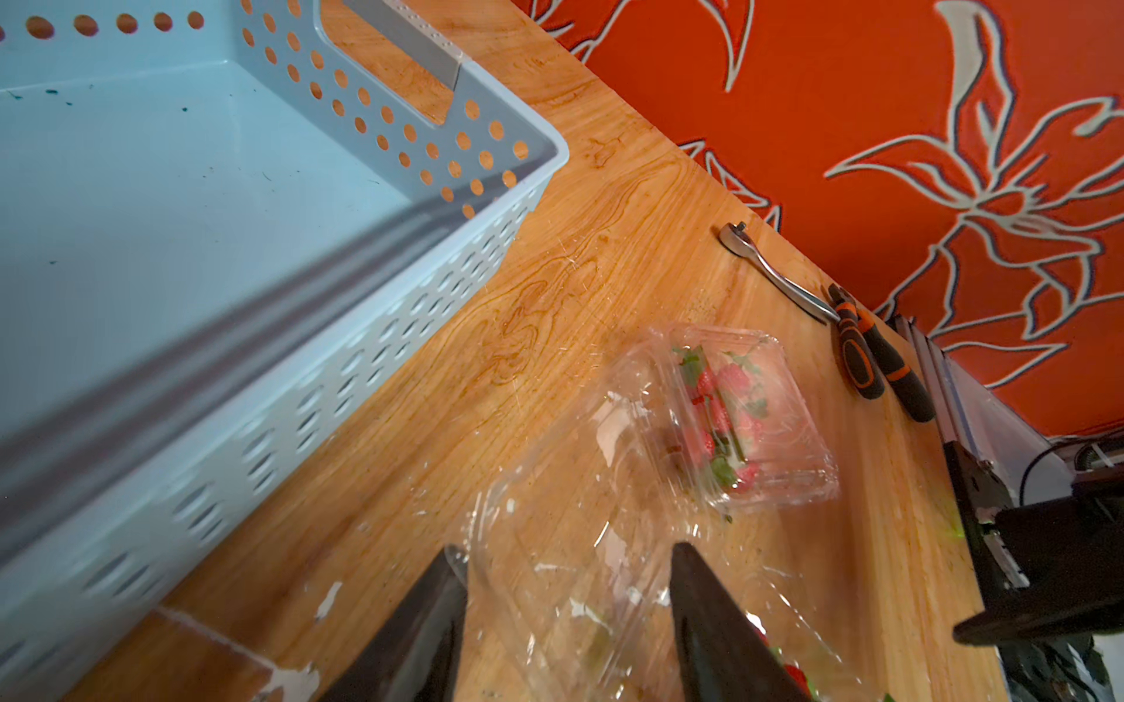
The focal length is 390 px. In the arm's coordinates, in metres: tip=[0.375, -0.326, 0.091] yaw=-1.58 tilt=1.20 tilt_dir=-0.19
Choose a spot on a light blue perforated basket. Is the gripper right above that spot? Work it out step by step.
Light blue perforated basket: pixel (243, 242)
Spot straight below the gripper: (487, 604)
Error right in the image ~ -0.128 m
Error up in the image ~ 0.119 m
Image right, in the arm's axes = (cos(yaw), sin(yaw)) = (cos(-1.58), sin(-1.58)) = (-0.009, -1.000)
Image up, in the arm's axes = (-sin(yaw), cos(yaw)) = (1.000, -0.009)
Move = error right * image right + error up * image up = -0.128 * (-0.009, -1.000) + 0.119 * (1.000, -0.009) = (0.120, 0.127) m
New position = tip + move = (0.375, -0.326) + (0.120, 0.127) = (0.495, -0.199) m
Distance to move = sqrt(0.120**2 + 0.127**2) = 0.175 m
Lined up (within 0.02 m)? 0.175 >= 0.02, so no
